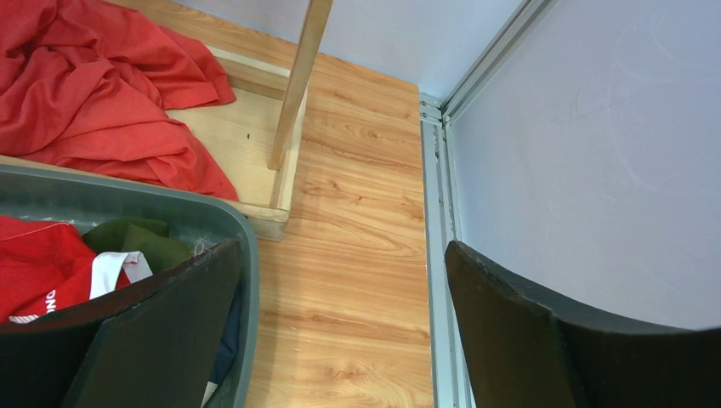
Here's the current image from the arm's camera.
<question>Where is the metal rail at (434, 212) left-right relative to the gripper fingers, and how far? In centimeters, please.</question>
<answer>right: 12.5</answer>
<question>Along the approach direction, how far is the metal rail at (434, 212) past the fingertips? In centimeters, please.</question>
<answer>27.6</answer>
